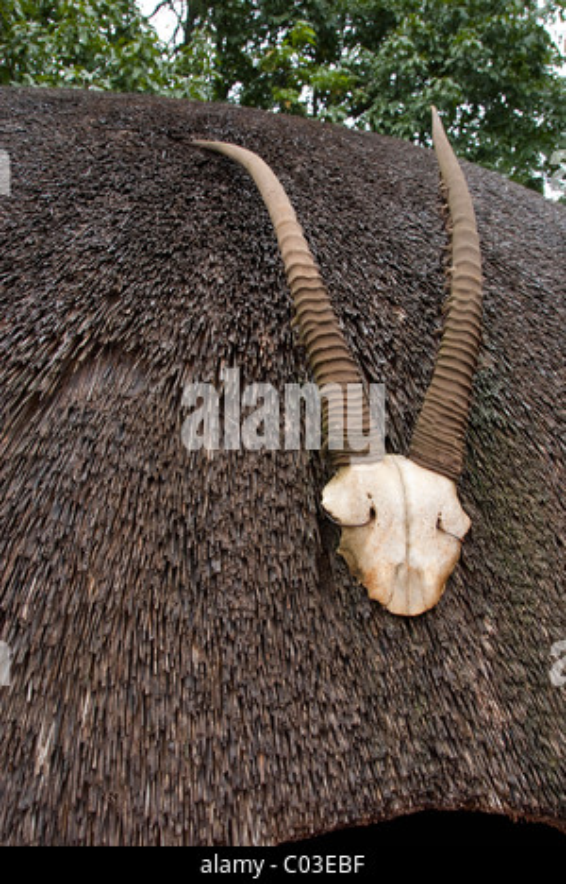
* **object length the antelope skull seen at 391,486 (millimeters):** 685
* **the ridged horn seen at 455,331 z distance from camera (millimeters):** 983
* **width (the skull forehead bone) (millimeters):** 208
* **the skull forehead bone depth estimate (millimeters):** 903
